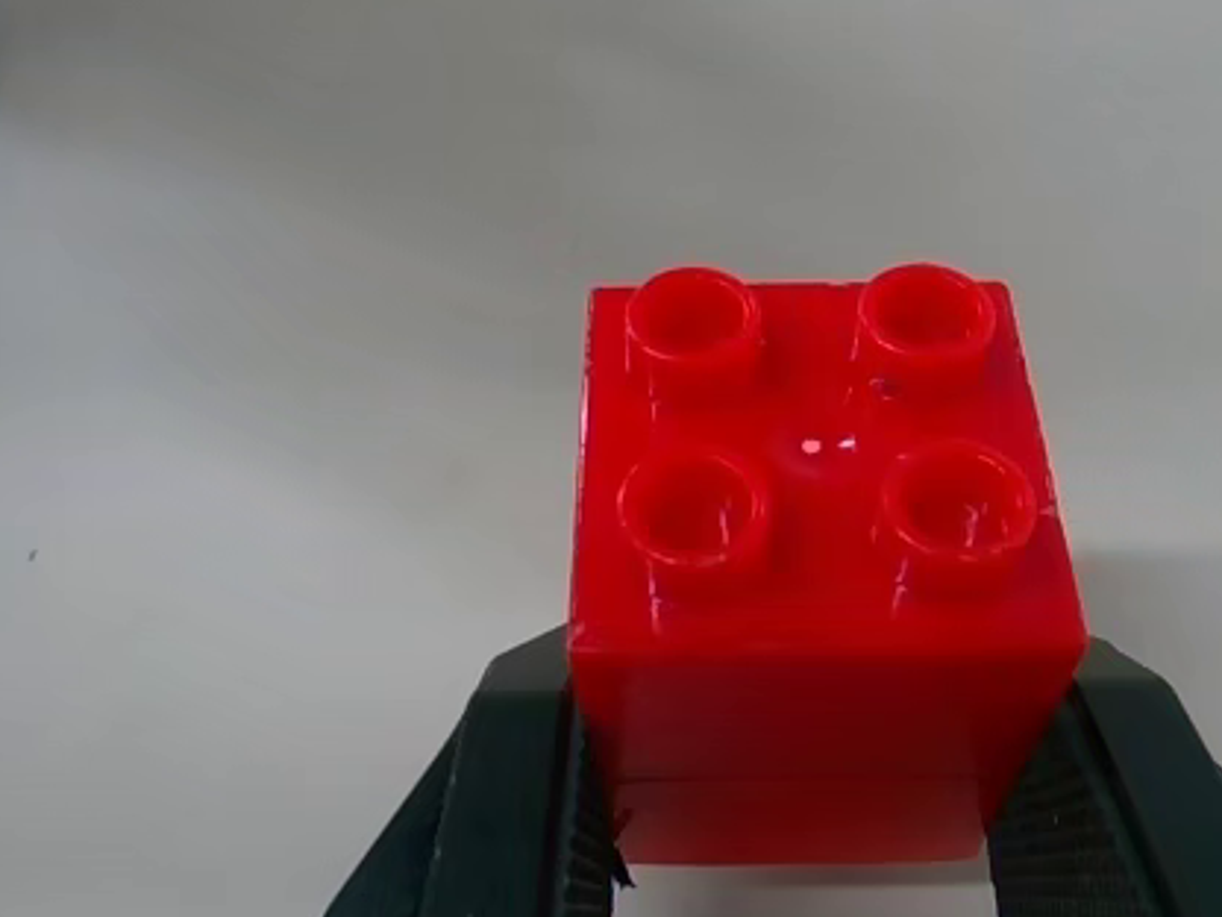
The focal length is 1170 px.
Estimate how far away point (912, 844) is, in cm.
8.9
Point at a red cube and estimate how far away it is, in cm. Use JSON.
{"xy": [829, 636], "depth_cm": 7.1}
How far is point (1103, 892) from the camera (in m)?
0.068
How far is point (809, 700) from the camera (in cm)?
7.5
